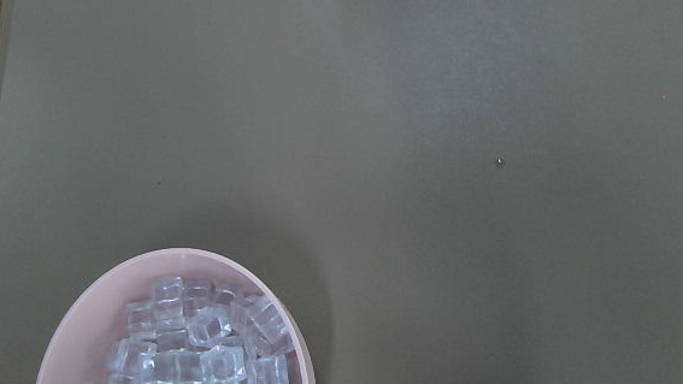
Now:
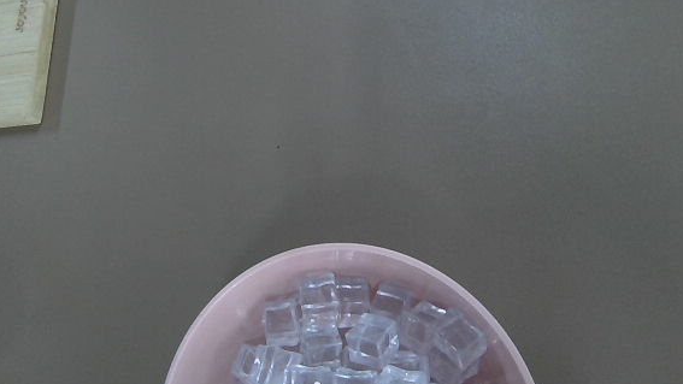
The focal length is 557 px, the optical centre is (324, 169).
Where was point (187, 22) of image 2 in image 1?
[90, 87]
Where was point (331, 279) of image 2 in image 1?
[179, 282]
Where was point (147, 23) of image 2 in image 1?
[59, 90]
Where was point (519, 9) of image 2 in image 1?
[341, 60]
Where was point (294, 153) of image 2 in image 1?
[171, 187]
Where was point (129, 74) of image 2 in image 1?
[44, 132]
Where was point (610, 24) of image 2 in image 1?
[406, 68]
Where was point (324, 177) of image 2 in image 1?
[194, 205]
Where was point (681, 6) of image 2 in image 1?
[457, 51]
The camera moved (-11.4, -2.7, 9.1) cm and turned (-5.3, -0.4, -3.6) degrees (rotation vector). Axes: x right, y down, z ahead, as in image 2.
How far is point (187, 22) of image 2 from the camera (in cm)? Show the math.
Match in image 1: (90, 87)
Lens distortion: small
With the camera's turn undone = (90, 87) rotated by (5.3, 0.4, 3.6) degrees = (97, 19)
Disparity in x = 97 - 187 = -90 px
Pixels from centre = 97 - 324 = -227 px
Depth = (focal length · move right - pixels from centre · move ahead) / disparity = (557 · (-11.4) - (-227) · 9.1) / (-90) = (-6349.8 - (-2065.7)) / (-90) = -4284.1 / (-90) = 47.6 cm
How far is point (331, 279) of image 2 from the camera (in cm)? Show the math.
Match in image 1: (179, 282)
Lens distortion: small
With the camera's turn undone = (179, 282) rotated by (5.3, 0.4, 3.6) degrees = (180, 220)
Disparity in x = 180 - 331 = -151 px
Pixels from centre = 180 - 324 = -144 px
Depth = (focal length · move right - pixels from centre · move ahead) / disparity = (557 · (-11.4) - (-144) · 9.1) / (-151) = (-6349.8 - (-1310.4)) / (-151) = -5039.4 / (-151) = 33.4 cm
